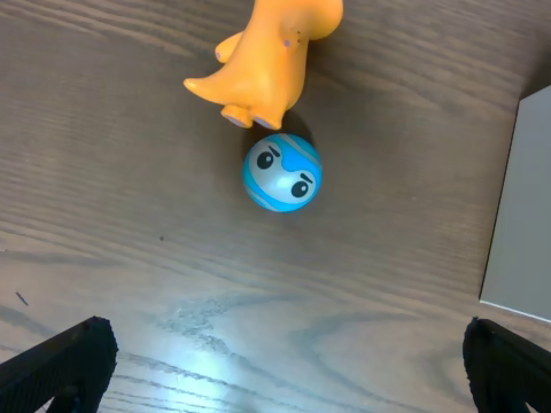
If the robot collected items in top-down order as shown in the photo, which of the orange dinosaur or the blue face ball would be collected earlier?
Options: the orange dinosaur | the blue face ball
the orange dinosaur

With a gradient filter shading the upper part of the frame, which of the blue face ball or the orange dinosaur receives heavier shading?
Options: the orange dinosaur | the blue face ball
the orange dinosaur

